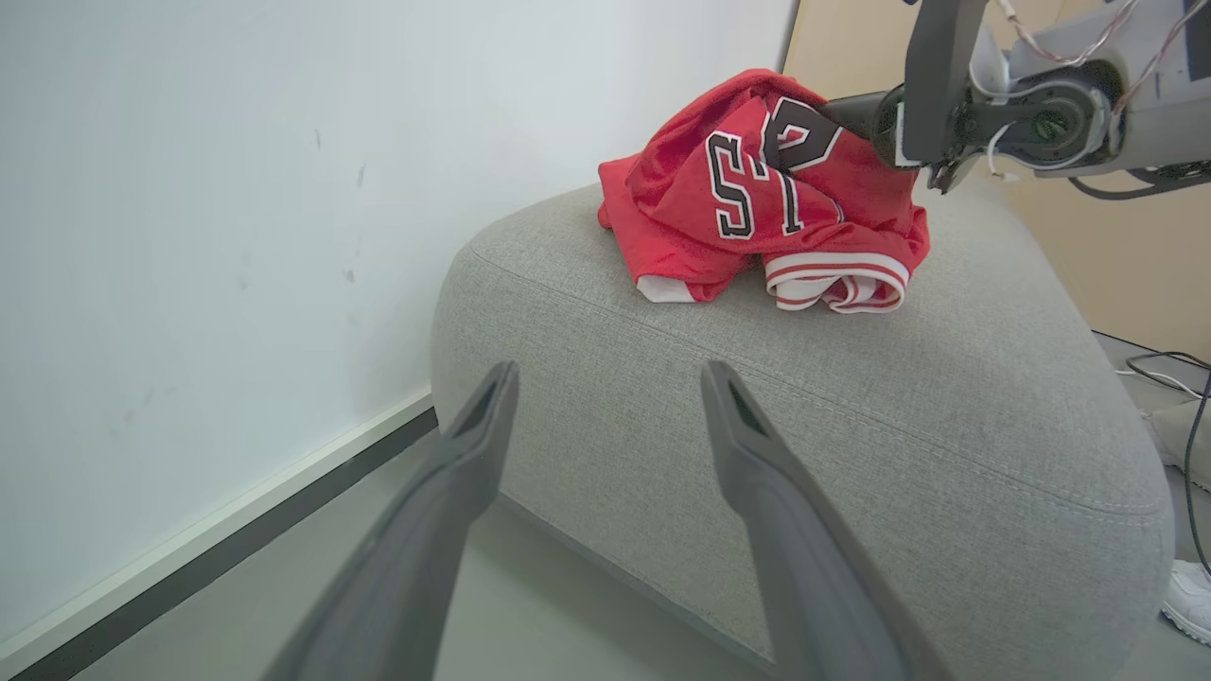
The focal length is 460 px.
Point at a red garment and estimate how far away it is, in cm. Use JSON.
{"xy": [750, 183], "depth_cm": 27.4}
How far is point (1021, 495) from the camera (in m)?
0.238
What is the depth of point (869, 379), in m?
0.278
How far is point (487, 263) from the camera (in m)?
0.372
